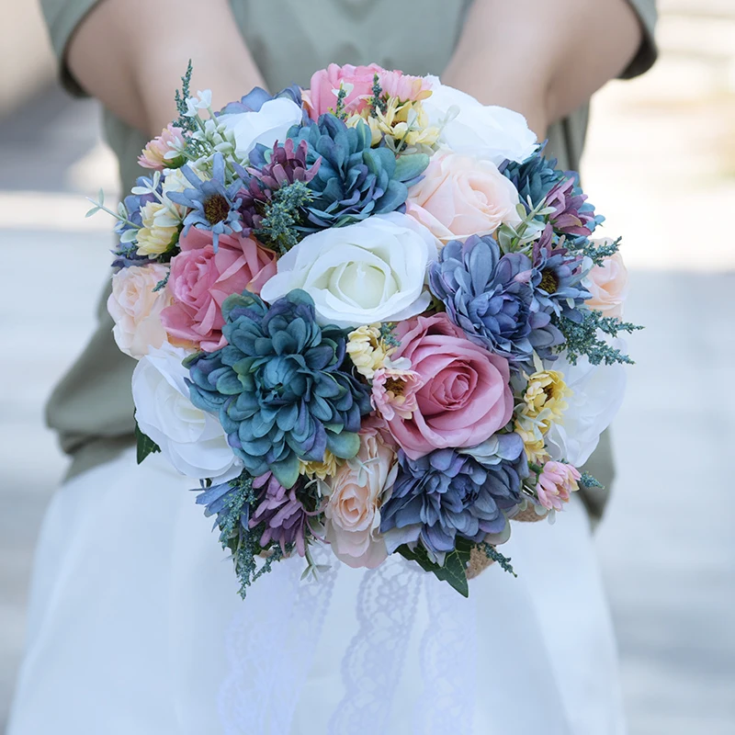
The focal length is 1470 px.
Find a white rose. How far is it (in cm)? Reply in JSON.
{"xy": [360, 271], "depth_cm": 68.9}
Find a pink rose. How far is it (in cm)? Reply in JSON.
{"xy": [450, 389], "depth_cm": 69.0}
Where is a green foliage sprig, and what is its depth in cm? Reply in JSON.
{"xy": [591, 338], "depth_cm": 71.4}
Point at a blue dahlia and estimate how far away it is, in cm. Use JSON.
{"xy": [279, 386], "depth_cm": 68.4}
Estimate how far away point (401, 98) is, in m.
0.739
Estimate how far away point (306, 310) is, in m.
0.681
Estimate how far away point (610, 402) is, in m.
0.751
